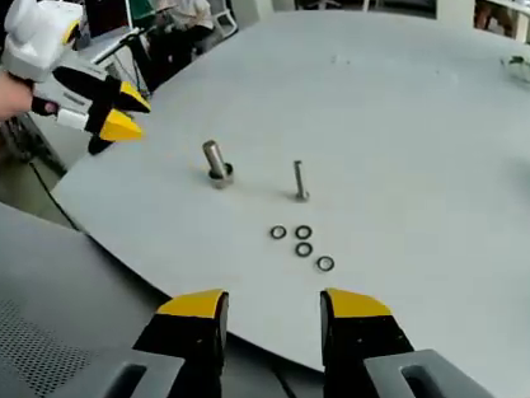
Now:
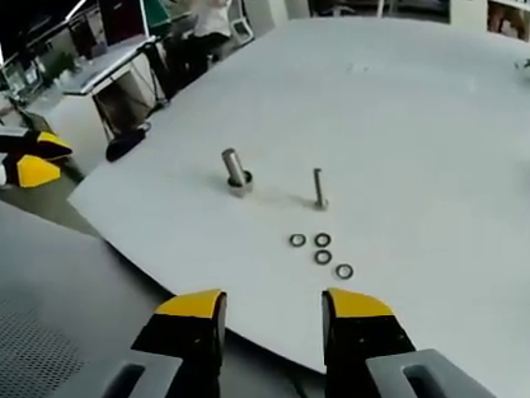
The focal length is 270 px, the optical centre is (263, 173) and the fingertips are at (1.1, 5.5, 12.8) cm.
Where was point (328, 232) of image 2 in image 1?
[309, 224]
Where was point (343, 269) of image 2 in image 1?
[324, 261]
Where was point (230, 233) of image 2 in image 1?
[212, 226]
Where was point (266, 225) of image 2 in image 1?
[246, 218]
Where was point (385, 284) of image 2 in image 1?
[368, 276]
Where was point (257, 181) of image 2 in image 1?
[238, 173]
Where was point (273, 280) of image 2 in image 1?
[256, 273]
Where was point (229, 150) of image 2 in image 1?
[210, 142]
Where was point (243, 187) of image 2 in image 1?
[224, 179]
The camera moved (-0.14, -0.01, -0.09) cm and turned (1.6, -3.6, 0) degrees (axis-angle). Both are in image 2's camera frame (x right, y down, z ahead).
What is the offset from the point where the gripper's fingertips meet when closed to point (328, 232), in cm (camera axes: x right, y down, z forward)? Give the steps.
In image 1: (309, 224)
Lens distortion: small
With the camera's turn undone = (309, 224) rotated by (-1.6, 3.6, 0) degrees = (327, 233)
Parallax in x = 327 - 328 = -1 px, too small to triangulate
Depth ≈ 29.5 cm
Right of the camera ≈ 7.4 cm
Down from the camera ≈ 6.6 cm
From the fingertips = (right, down, depth) - fingertips = (7.4, 6.6, 29.5) - (1.1, 5.5, 12.8) = (6.3, 1.1, 16.7) cm
Is that point where the fingertips would close? no
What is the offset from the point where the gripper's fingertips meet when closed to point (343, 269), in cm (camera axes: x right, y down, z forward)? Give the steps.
In image 1: (324, 261)
Lens distortion: small
With the camera's turn undone = (324, 261) rotated by (-1.6, 3.6, 0) degrees = (343, 271)
Parallax in y = 271 - 269 = 2 px, too small to triangulate
Depth ≈ 25.6 cm
Right of the camera ≈ 8.2 cm
Down from the camera ≈ 9.9 cm
From the fingertips = (right, down, depth) - fingertips = (8.2, 9.9, 25.6) - (1.1, 5.5, 12.8) = (7.1, 4.4, 12.8) cm
Is that point where the fingertips would close? no
